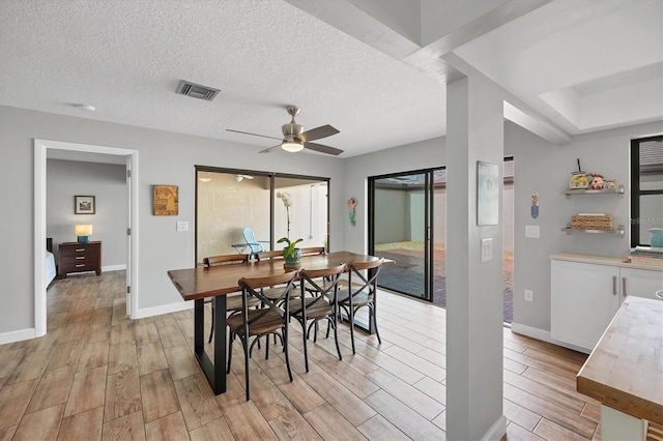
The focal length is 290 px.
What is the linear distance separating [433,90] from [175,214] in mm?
3578

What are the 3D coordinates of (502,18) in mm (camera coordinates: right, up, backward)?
(709, 837, -1186)

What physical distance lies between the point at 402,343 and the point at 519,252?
1.71 m

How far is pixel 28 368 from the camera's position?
2525 mm

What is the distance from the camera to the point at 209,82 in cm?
246

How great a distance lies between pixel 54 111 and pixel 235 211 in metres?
2.40

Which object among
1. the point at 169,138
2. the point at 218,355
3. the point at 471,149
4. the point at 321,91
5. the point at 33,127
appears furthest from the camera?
the point at 169,138

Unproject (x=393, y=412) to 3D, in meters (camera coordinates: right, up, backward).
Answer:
(0.42, -1.31, -1.96)

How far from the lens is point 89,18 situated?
166 centimetres

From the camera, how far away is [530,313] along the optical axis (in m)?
3.19

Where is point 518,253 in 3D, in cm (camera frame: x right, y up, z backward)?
(215, -38, -330)

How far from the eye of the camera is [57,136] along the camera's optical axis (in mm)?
3277

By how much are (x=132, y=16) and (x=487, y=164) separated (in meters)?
2.23

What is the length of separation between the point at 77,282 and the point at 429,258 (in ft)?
21.8

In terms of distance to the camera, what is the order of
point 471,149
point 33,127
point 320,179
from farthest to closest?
point 320,179
point 33,127
point 471,149

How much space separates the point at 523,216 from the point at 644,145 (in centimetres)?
114

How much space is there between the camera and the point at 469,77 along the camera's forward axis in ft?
5.24

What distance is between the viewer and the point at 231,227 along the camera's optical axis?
4684mm

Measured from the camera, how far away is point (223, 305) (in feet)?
7.48

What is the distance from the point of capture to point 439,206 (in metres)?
4.39

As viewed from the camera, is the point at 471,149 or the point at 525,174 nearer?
the point at 471,149

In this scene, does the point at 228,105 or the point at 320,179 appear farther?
the point at 320,179

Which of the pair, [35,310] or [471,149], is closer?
[471,149]
